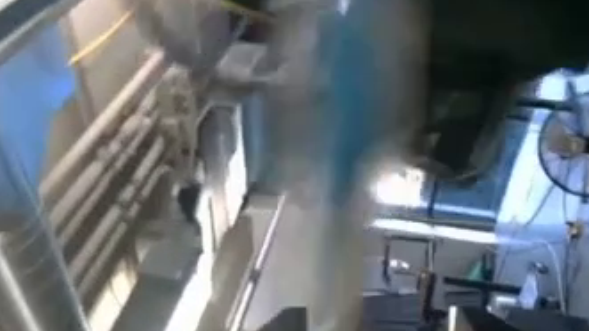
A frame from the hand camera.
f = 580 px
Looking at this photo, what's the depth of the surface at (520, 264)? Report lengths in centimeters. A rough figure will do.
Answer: About 430 centimeters.
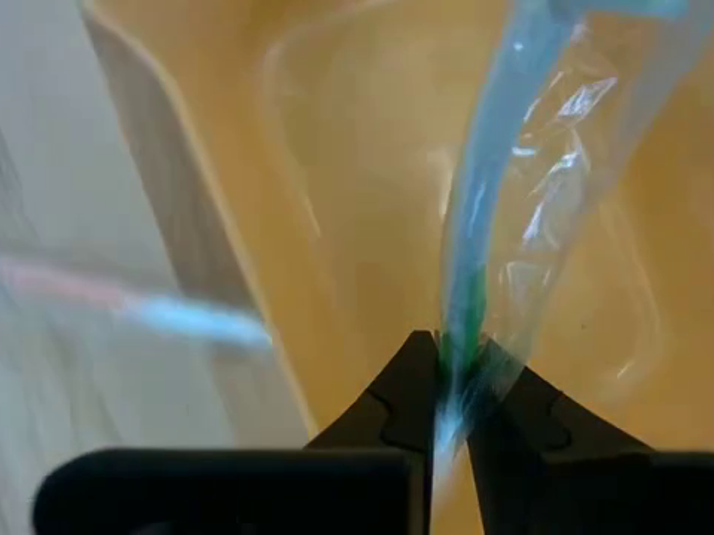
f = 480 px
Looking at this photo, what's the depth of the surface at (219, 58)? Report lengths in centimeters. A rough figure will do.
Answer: About 18 centimeters.
